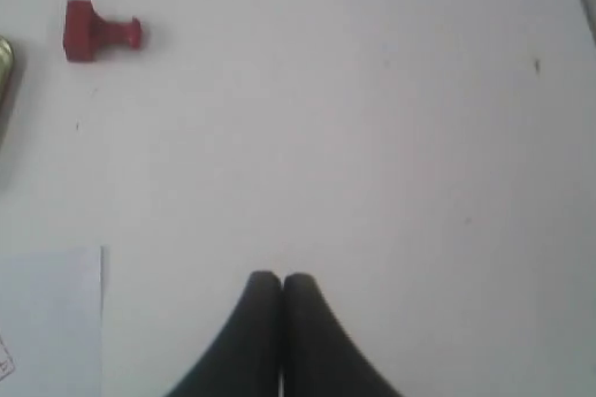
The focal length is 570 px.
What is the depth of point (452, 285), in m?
0.369
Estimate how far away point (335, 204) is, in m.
0.396
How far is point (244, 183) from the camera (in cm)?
40.4
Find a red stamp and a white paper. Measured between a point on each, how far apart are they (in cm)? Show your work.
Red stamp: pixel (96, 30), depth ~ 44.8 cm
White paper: pixel (12, 349), depth ~ 35.2 cm
Gap in the image plane ~ 22.1 cm
Depth gap = 44.8 - 35.2 = 9.6 cm
Straight-line distance = sqrt(gap in the image plane**2 + depth gap**2) = sqrt(22.1**2 + 9.6**2) = 24.1 cm
